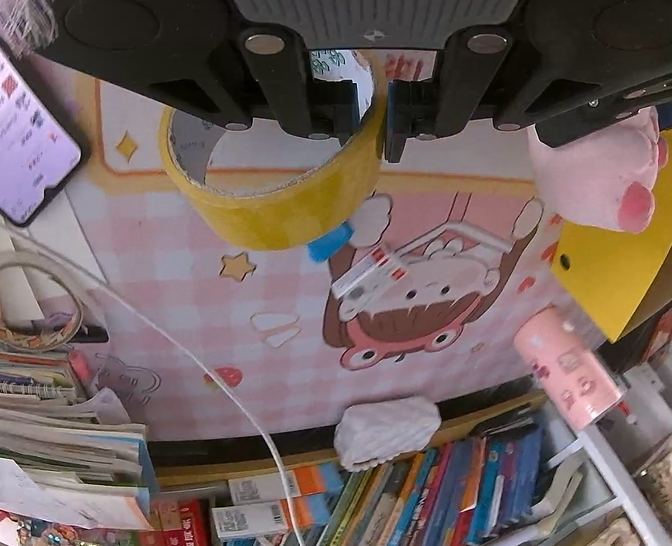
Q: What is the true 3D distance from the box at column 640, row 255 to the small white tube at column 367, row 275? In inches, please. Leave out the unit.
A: 9.0
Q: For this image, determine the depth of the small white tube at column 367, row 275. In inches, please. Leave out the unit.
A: 10.7
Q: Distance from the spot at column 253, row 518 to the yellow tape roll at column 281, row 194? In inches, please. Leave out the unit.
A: 17.1
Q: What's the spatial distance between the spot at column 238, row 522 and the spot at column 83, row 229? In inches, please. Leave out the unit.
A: 14.6
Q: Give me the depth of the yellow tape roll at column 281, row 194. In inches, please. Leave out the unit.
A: 4.0
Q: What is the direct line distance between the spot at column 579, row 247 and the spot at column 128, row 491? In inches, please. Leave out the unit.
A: 17.4
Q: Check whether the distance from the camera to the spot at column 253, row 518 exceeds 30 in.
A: no
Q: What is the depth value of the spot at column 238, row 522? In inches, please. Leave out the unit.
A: 14.7
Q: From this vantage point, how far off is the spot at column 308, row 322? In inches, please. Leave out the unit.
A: 12.4
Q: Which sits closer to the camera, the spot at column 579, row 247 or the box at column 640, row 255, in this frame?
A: box at column 640, row 255
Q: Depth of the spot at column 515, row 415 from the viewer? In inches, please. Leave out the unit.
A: 22.5
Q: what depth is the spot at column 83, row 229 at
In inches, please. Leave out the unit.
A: 7.8
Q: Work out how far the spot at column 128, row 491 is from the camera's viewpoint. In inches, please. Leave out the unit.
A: 8.2
